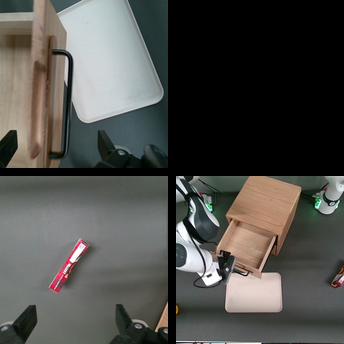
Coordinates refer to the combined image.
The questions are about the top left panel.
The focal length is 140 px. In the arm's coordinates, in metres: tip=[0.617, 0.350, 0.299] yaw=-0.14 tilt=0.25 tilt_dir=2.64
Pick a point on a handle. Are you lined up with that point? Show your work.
Handle: pixel (69, 92)
Where the gripper would land: (65, 120)
Gap right in the image ≈ 0.006 m
Gap up in the image ≈ 0.041 m
Image right, in the arm's axes = (cos(yaw), sin(yaw)) = (cos(-0.14), sin(-0.14)) = (0.990, -0.140)
Image up, in the arm's axes = (-sin(yaw), cos(yaw)) = (0.140, 0.990)
Move = gap right × image right + gap up × image up = 0.006 × (0.990, -0.140) + 0.041 × (0.140, 0.990) = (0.012, 0.040) m
Goal = tip + move = (0.617, 0.350) + (0.012, 0.040) = (0.629, 0.390) m
Distance to move = √(0.012² + 0.040²) = 0.042 m
Lined up (within 0.02 m)? 0.042 ≥ 0.02, so no
